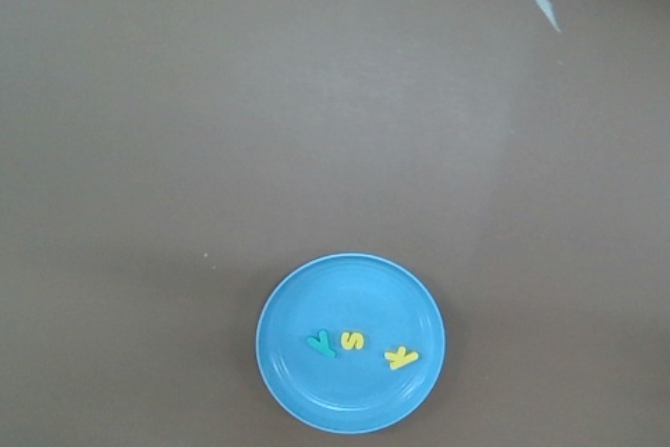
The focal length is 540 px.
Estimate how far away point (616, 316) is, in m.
0.604
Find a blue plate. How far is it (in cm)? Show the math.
Position in the image: (343, 389)
Edge pixels: (256, 343), (445, 343)
Apparent size = 445 - 256 = 189 px
Actual size ≈ 19.8 cm
Distance from the camera = focal length * actual size / apparent size = 540 * 19.8 / 189 = 56.6 cm
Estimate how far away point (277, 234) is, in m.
0.566
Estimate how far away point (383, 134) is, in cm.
55.5
